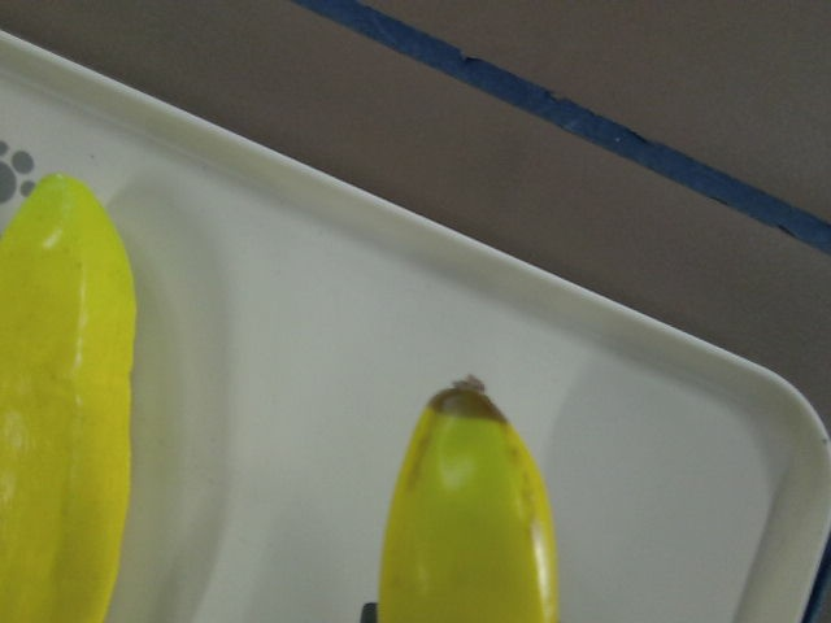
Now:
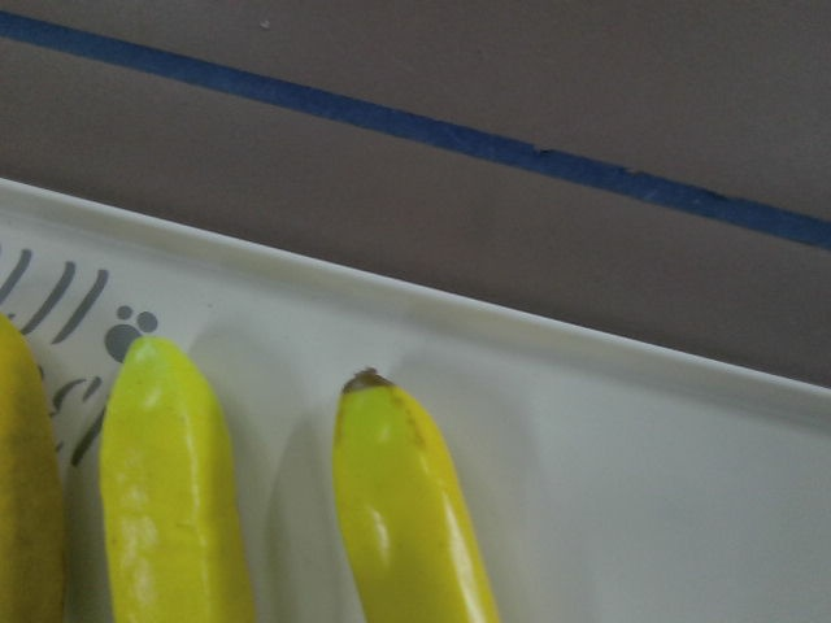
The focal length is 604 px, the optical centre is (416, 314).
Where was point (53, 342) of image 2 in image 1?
out of view
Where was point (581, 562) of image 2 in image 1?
hidden
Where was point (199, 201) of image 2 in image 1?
[101, 46]
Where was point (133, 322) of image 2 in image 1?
[8, 159]
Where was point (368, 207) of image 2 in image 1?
[279, 83]
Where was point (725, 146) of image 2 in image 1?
[657, 88]
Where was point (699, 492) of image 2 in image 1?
[560, 427]
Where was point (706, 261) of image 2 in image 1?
[615, 201]
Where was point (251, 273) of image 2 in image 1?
[141, 129]
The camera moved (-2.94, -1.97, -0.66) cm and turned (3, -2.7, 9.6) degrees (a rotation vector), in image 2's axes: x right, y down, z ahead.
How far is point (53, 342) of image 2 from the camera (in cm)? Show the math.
Same point in image 1: out of view, so can't triangulate
Depth ~ 20.1 cm
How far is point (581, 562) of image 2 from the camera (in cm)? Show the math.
Same point in image 1: hidden, so can't triangulate
Depth ~ 18.7 cm
